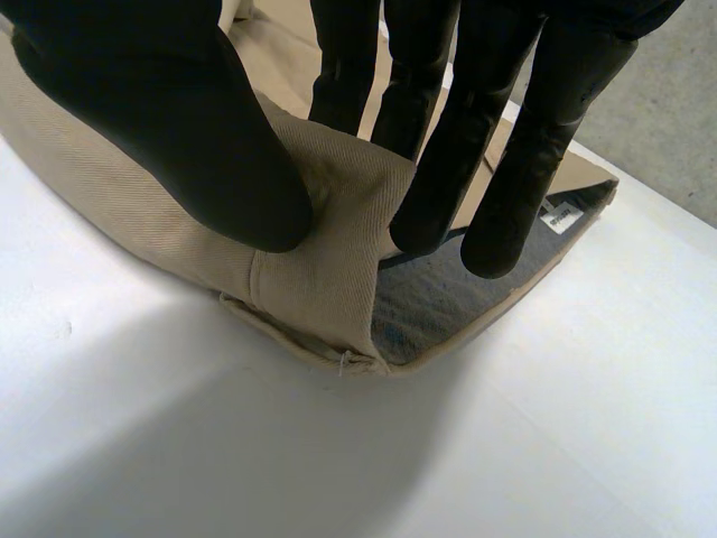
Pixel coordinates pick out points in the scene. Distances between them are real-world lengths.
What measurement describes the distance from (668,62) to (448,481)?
1.926 feet

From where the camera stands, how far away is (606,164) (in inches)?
23.06

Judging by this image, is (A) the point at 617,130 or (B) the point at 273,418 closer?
(B) the point at 273,418

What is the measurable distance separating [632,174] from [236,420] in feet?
2.002

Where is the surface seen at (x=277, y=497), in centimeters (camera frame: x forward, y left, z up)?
(16.0, 2.8, -8.4)

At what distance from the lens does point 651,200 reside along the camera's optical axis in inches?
20.67

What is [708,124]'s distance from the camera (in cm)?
52.2

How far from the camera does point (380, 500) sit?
0.171 meters

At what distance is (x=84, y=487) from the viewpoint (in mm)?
146

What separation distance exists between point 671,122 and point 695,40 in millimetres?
90

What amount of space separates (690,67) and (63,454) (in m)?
0.685

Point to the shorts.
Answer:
(326, 275)

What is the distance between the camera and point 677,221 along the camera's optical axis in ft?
1.668

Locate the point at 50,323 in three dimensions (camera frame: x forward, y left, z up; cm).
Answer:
(17.7, 12.3, -2.3)

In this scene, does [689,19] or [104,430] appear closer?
[104,430]

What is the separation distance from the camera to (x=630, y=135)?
0.570 metres

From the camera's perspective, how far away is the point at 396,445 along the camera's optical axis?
0.187 metres
